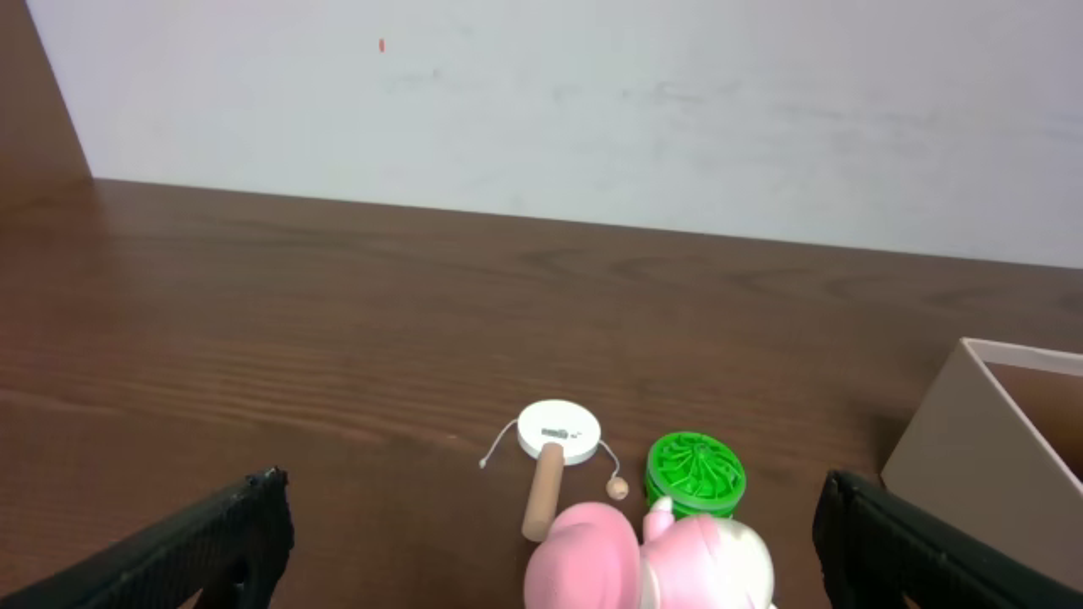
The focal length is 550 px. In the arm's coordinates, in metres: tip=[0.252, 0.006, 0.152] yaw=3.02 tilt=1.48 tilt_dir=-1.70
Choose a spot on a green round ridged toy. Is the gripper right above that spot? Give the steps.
Green round ridged toy: pixel (694, 467)
Going straight down, the gripper lands: below the image
Error right in the image ≈ 0.092 m
Error up in the image ≈ 0.140 m
Image right, in the arm's axes = (cos(yaw), sin(yaw)) = (cos(3.02), sin(3.02)) = (-0.993, 0.121)
Image up, in the arm's axes = (-sin(yaw), cos(yaw)) = (-0.121, -0.993)
Move = error right × image right + error up × image up = 0.092 × (-0.993, 0.121) + 0.140 × (-0.121, -0.993) = (-0.108, -0.128) m
Target = tip + move = (0.252, 0.006) + (-0.108, -0.128) = (0.144, -0.122) m
Distance to move = √((-0.108)² + (-0.128)²) = 0.167 m
Lined up (within 0.02 m)? 0.167 ≥ 0.02, so no
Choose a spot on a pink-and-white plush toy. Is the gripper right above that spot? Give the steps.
Pink-and-white plush toy: pixel (701, 567)
Going straight down, the gripper lands: below the image
Error right in the image ≈ 0.075 m
Error up in the image ≈ 0.072 m
Image right, in the arm's axes = (cos(yaw), sin(yaw)) = (cos(3.02), sin(3.02)) = (-0.993, 0.121)
Image up, in the arm's axes = (-sin(yaw), cos(yaw)) = (-0.121, -0.993)
Move = error right × image right + error up × image up = 0.075 × (-0.993, 0.121) + 0.072 × (-0.121, -0.993) = (-0.083, -0.062) m
Target = tip + move = (0.252, 0.006) + (-0.083, -0.062) = (0.169, -0.056) m
Distance to move = √((-0.083)² + (-0.062)²) = 0.104 m
Lined up (within 0.02 m)? 0.104 ≥ 0.02, so no
